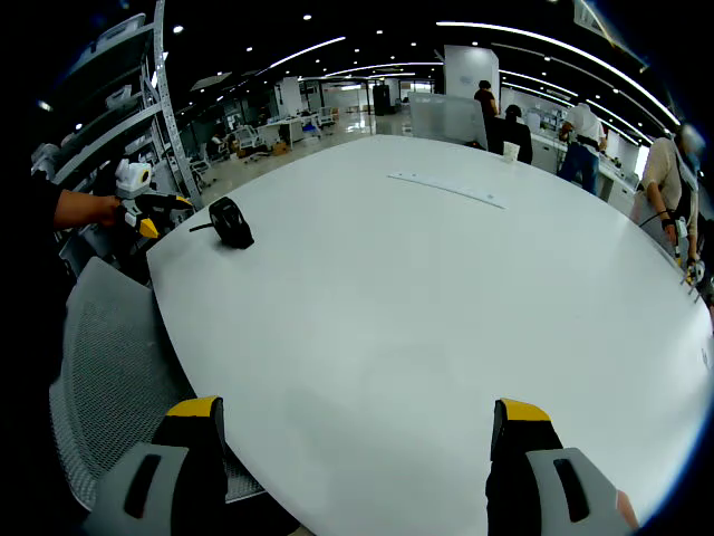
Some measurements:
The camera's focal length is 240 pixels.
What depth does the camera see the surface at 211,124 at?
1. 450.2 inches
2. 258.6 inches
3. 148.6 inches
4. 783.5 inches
3
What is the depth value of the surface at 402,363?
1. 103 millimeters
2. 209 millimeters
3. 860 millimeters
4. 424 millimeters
2
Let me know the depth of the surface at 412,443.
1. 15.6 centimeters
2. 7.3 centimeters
1
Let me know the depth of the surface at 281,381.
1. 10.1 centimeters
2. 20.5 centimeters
2
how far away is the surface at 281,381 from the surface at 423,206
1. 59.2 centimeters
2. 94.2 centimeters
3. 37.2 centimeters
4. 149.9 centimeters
3
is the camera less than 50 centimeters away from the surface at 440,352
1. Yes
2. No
1
